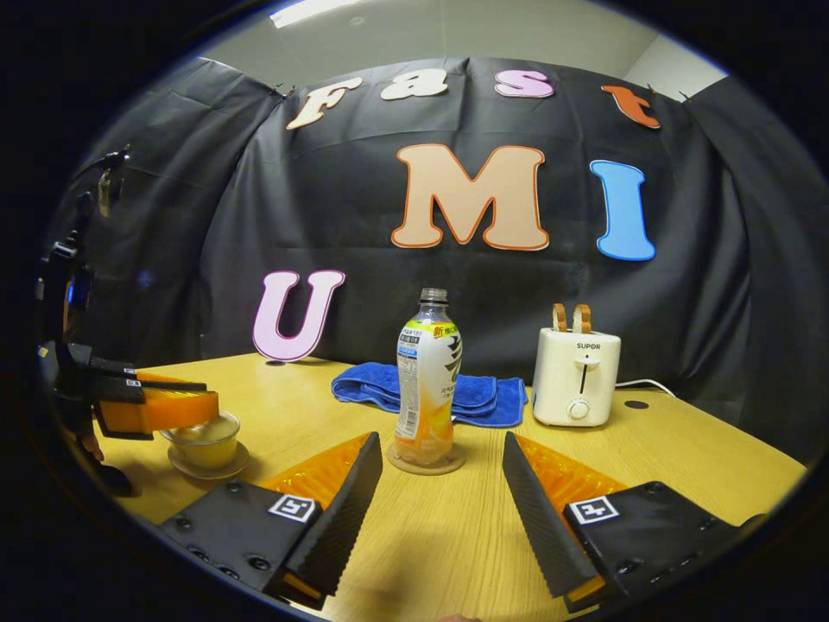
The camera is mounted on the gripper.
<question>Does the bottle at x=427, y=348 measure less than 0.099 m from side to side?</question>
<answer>yes</answer>
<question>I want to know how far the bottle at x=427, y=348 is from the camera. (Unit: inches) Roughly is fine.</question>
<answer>10 in</answer>
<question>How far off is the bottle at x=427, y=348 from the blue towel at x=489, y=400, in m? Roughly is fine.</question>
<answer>0.27 m</answer>
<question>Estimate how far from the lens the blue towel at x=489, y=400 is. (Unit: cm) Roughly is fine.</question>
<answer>46 cm</answer>
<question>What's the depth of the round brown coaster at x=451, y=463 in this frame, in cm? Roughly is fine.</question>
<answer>28 cm</answer>
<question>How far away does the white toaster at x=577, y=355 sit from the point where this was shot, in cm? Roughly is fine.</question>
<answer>37 cm</answer>
